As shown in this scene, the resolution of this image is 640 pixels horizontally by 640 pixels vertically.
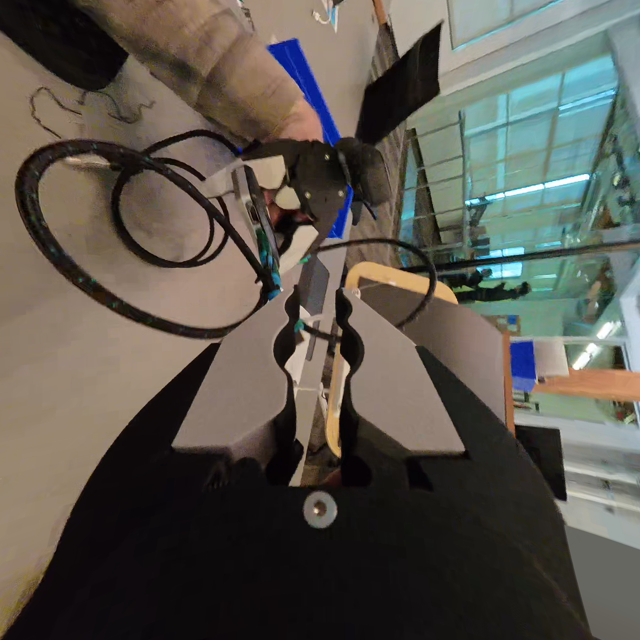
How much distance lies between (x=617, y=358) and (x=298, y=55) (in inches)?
206.57

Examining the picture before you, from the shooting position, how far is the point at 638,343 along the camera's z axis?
3.019 metres

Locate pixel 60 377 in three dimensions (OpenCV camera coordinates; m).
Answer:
(-0.262, 0.058, 0.281)

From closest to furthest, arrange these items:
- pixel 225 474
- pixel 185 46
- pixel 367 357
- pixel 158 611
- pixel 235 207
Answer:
1. pixel 158 611
2. pixel 225 474
3. pixel 367 357
4. pixel 185 46
5. pixel 235 207

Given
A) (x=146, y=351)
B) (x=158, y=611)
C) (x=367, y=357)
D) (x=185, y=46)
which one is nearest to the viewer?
(x=158, y=611)

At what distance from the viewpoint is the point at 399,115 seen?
1070 mm

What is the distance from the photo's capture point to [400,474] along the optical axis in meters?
0.059

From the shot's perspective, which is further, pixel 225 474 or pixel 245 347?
pixel 245 347

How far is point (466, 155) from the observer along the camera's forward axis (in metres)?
4.840

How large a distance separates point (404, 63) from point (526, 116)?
15.732 ft

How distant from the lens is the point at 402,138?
4.446 metres

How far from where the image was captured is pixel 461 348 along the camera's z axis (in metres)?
0.546

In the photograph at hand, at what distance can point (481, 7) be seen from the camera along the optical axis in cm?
359.6

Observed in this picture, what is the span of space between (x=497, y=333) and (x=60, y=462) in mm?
766

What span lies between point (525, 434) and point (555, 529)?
183.1 cm

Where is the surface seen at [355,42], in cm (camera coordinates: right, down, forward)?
(13.9, -112.1, 111.8)

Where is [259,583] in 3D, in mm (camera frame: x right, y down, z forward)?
(-9, 39, 42)

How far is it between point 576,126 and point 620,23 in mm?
1302

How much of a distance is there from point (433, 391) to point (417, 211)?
17.257ft

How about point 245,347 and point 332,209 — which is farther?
point 332,209

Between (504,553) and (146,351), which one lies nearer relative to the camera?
(504,553)

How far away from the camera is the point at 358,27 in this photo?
1.155m

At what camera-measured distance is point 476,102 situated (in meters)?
4.283
